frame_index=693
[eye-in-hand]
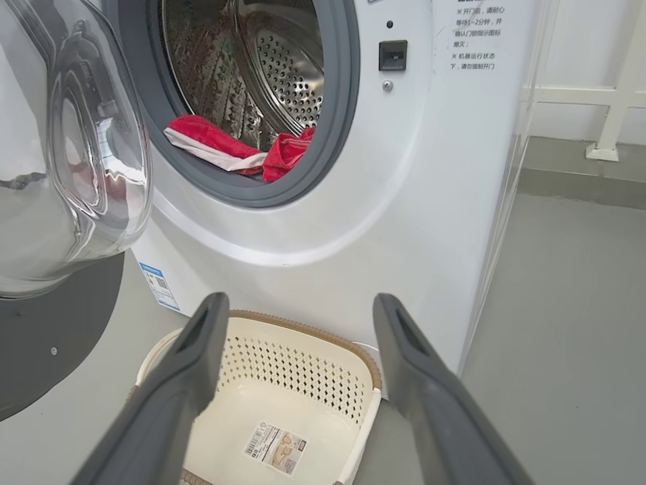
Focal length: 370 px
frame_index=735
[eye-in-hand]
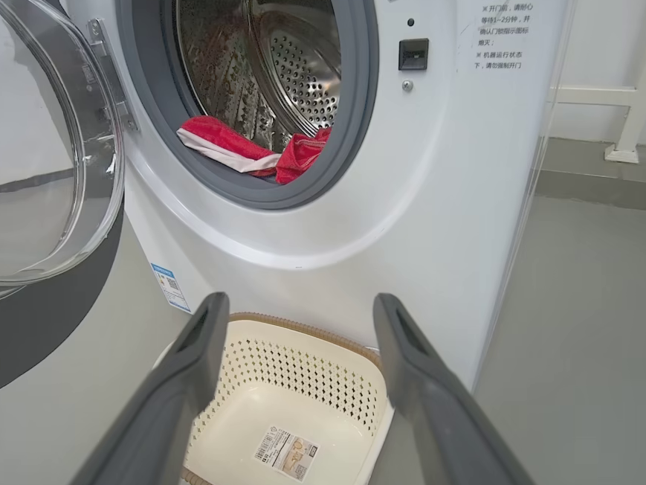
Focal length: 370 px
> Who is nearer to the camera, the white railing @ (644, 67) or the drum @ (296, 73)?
The drum
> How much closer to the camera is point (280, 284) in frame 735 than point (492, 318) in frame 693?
15.0 cm
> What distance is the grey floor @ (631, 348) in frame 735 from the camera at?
56.7 cm
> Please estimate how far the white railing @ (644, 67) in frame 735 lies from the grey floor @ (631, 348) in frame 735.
62.1 cm
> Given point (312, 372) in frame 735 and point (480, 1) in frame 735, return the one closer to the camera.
Point (480, 1) in frame 735
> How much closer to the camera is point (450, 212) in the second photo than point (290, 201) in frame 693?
10.9 cm
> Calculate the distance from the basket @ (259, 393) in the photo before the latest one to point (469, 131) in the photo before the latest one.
46.6 cm
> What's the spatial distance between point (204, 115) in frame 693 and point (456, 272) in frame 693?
42.3 cm
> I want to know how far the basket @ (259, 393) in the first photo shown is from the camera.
54.9 cm
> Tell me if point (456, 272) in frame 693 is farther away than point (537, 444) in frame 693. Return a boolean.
False
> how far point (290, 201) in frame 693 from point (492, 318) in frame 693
42.4 cm
